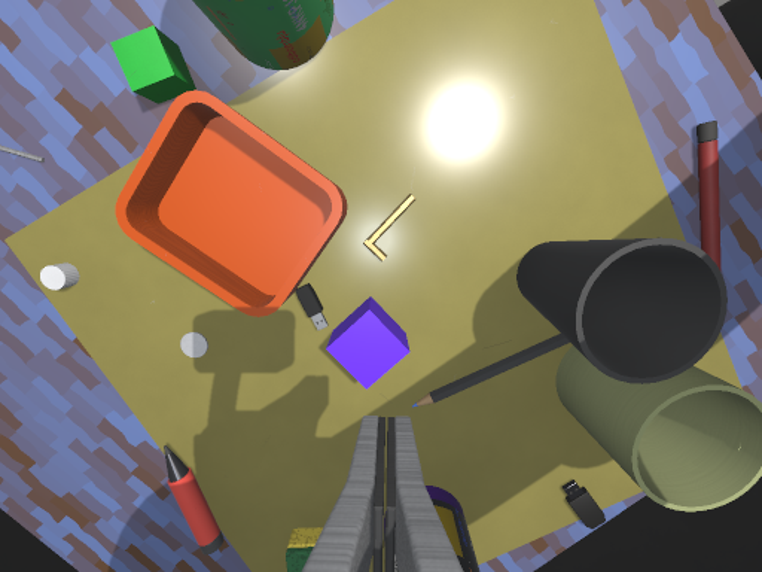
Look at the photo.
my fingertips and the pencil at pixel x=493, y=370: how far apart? approx. 0.185 m
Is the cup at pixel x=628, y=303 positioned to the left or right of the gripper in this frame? right
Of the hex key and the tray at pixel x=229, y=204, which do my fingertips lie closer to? the hex key
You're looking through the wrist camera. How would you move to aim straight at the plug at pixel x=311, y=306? left by 0.056 m, up by 0.002 m
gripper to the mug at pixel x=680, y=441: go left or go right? right
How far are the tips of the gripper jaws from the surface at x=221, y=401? approx. 0.224 m
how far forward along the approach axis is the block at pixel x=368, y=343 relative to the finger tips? approx. 0.128 m
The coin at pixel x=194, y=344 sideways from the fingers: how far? left by 0.149 m
